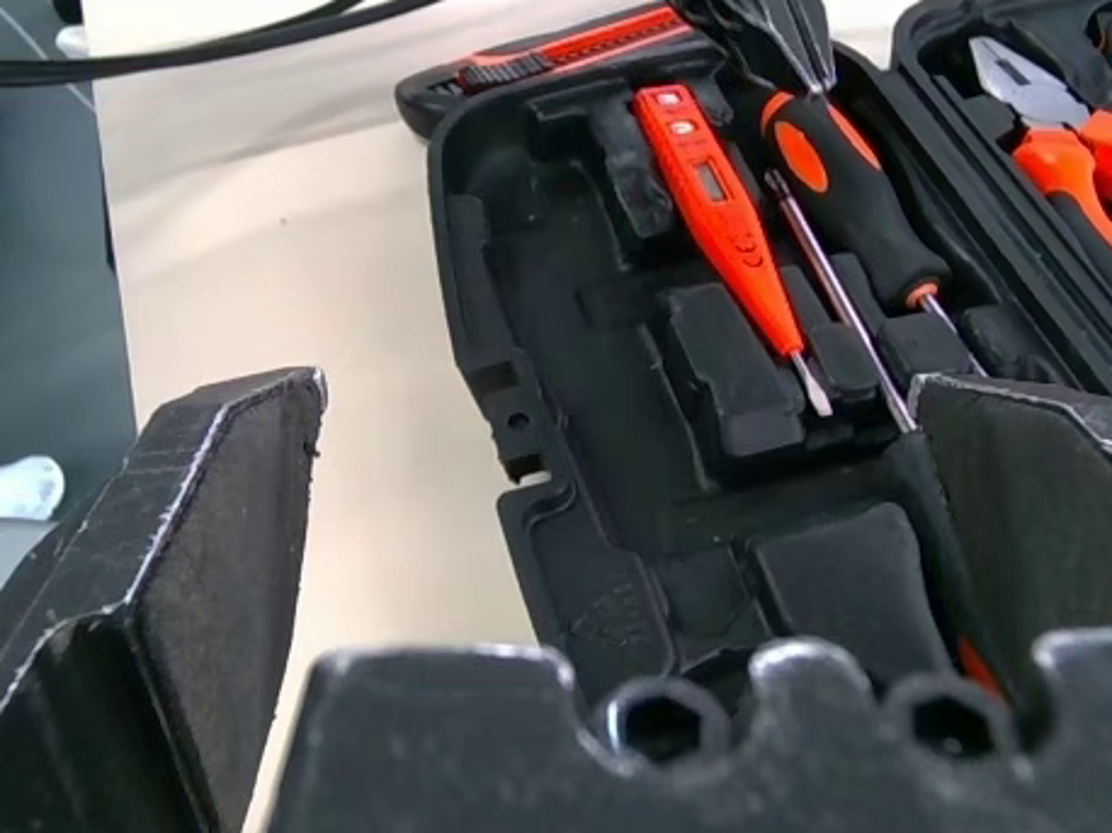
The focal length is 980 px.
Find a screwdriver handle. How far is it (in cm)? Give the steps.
Position in the image: (860, 210)
Edges: (810, 221), (884, 174)
Size in the image = √((884 − 810)² + (221 − 174)²) = 88 px
Physical size ≈ 2.3 cm
Depth = focal length × physical size ÷ size in the image = 980 × 2.3 ÷ 88 = 25.6 cm
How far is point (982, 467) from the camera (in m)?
0.089
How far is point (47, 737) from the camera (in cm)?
5.6
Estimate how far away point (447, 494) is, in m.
0.237
